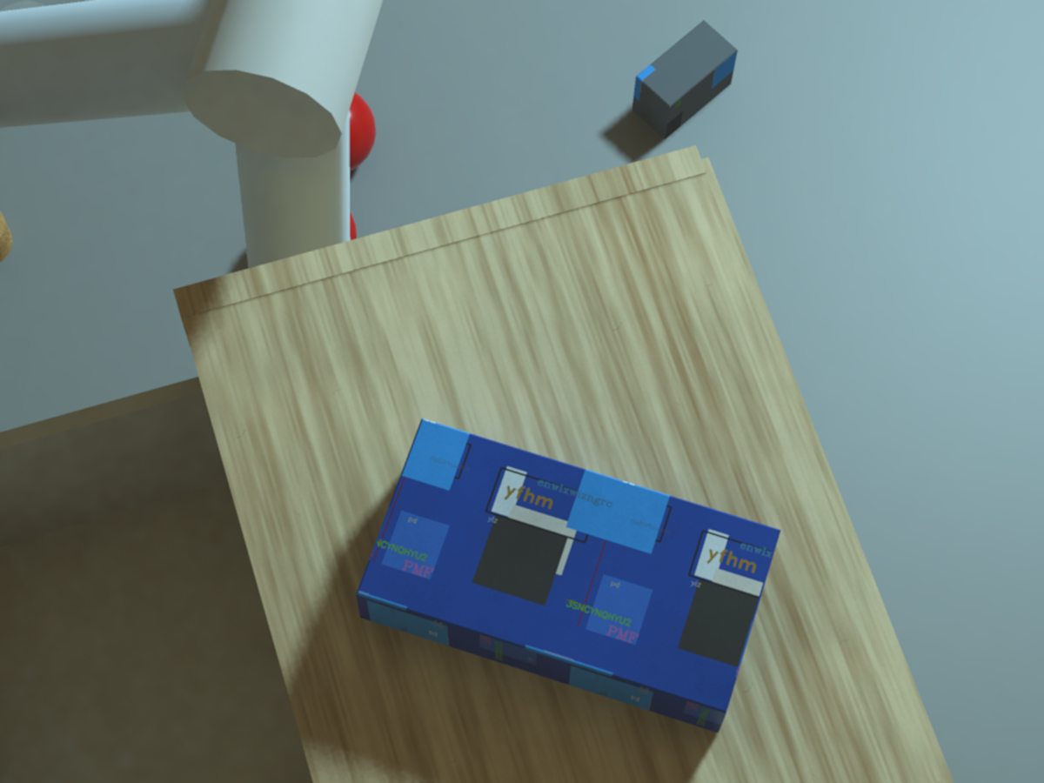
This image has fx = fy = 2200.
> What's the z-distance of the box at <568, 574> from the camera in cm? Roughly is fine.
Approximately 88 cm.
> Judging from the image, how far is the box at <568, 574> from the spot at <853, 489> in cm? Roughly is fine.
Approximately 79 cm.
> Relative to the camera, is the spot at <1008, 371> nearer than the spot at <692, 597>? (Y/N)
N.
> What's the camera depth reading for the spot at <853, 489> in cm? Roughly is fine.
Approximately 163 cm.
